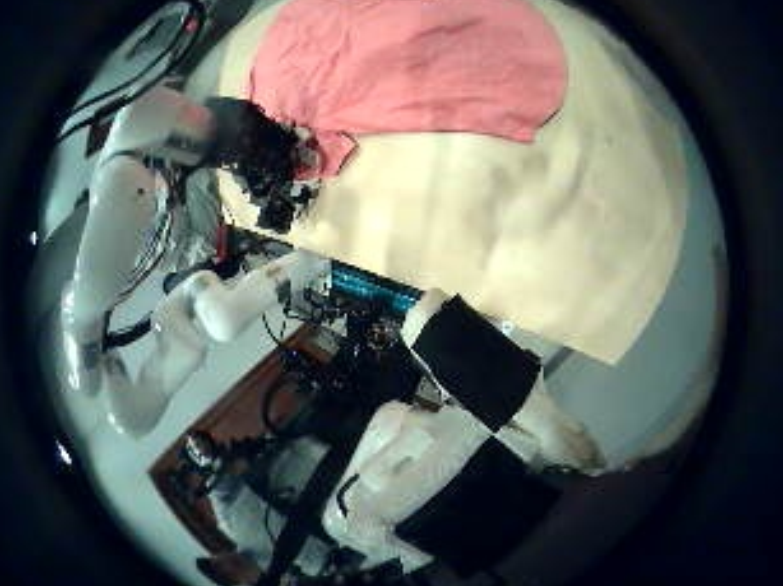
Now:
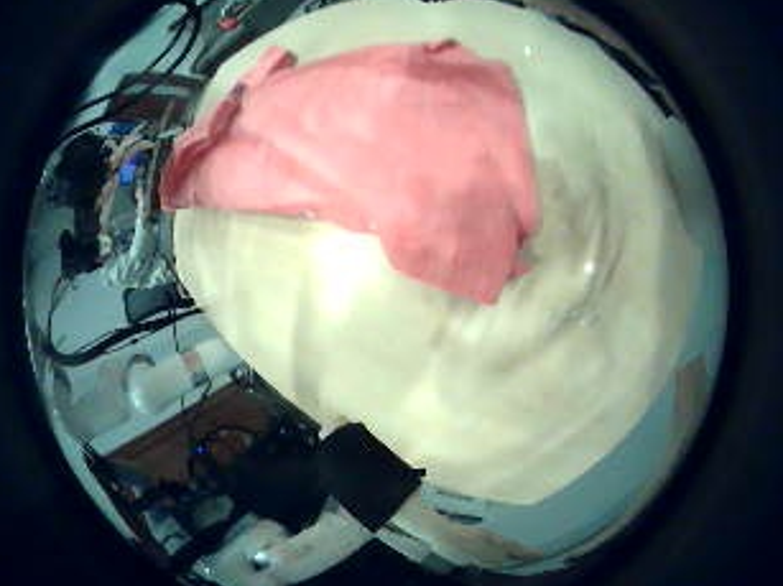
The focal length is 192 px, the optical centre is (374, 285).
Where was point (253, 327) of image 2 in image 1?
[345, 209]
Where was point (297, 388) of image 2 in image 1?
[397, 254]
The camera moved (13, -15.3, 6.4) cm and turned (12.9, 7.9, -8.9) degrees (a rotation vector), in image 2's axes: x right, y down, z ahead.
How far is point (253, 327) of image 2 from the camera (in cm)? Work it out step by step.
Match in image 1: (345, 209)
Lens distortion: too large to triangulate
Estimated depth: about 30.9 cm
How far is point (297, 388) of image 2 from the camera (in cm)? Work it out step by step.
Match in image 1: (397, 254)
Lens distortion: too large to triangulate
Estimated depth: about 29.6 cm
